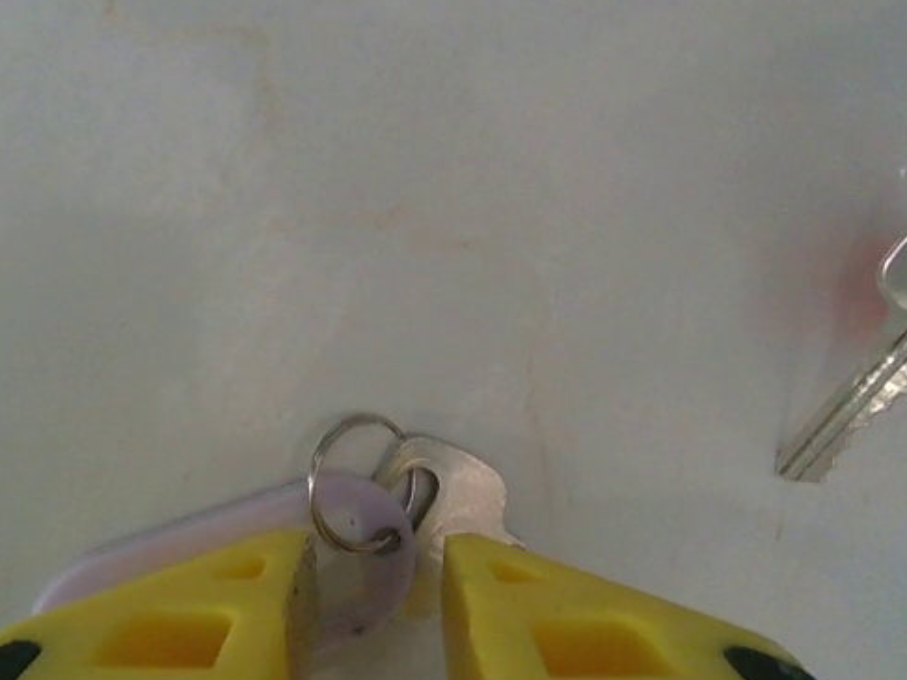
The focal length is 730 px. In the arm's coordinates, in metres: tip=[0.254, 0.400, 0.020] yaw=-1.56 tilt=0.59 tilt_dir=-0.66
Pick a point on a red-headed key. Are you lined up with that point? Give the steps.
Red-headed key: at (893, 345)
Going straight down, the gripper lands at: (364, 554)
Gap right in the picture ≈ 0.102 m
Gap up in the picture ≈ 0.027 m
Picture right, in the arm's axes = (cos(yaw), sin(yaw)) = (cos(-1.56), sin(-1.56)) = (0.011, -1.000)
Picture up, in the arm's axes = (-sin(yaw), cos(yaw)) = (1.000, 0.011)
Move = gap right × picture right + gap up × picture up = 0.102 × (0.011, -1.000) + 0.027 × (1.000, 0.011) = (0.028, -0.102) m
Target = tip + move = (0.254, 0.400) + (0.028, -0.102) = (0.282, 0.298) m
Distance to move = √(0.028² + (-0.102)²) = 0.106 m
Lined up (within 0.02 m)? 0.106 ≥ 0.02, so no
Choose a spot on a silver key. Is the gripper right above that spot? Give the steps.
Silver key: at (462, 492)
Going straight down, the gripper lands at: (364, 554)
Gap right in the picture ≈ 0.015 m
Gap up in the picture ≈ 0.007 m
Picture right, in the arm's axes = (cos(yaw), sin(yaw)) = (cos(-1.56), sin(-1.56)) = (0.011, -1.000)
Picture up, in the arm's axes = (-sin(yaw), cos(yaw)) = (1.000, 0.011)
Move = gap right × picture right + gap up × picture up = 0.015 × (0.011, -1.000) + 0.007 × (1.000, 0.011) = (0.007, -0.015) m
Target = tip + move = (0.254, 0.400) + (0.007, -0.015) = (0.261, 0.385) m
Distance to move = √(0.007² + (-0.015)²) = 0.017 m
Lined up (within 0.02 m)? 0.017 < 0.02, so yes
